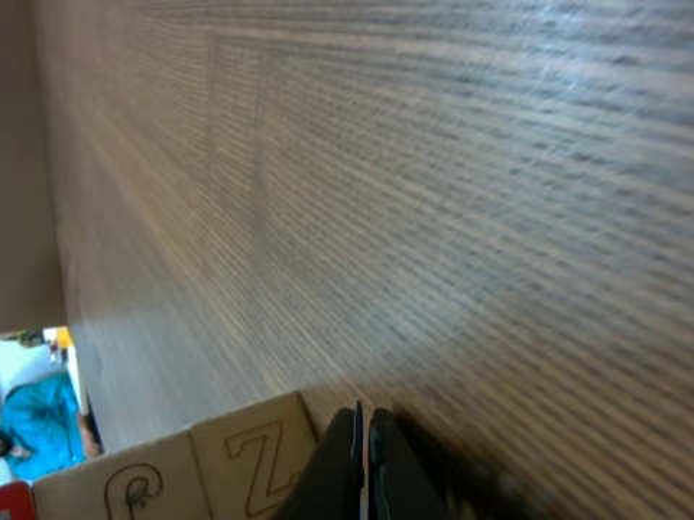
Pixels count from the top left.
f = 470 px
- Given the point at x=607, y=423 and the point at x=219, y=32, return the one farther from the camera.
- The point at x=219, y=32.
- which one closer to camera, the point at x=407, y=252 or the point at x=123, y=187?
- The point at x=407, y=252.
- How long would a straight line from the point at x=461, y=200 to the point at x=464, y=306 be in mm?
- 18 mm.
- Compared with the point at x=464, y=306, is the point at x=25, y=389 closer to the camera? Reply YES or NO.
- NO.
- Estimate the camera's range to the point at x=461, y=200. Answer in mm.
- 74 mm.
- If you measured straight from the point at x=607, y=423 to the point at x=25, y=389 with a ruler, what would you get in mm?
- 2497 mm.
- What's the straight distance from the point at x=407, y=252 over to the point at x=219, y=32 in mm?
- 100 mm.
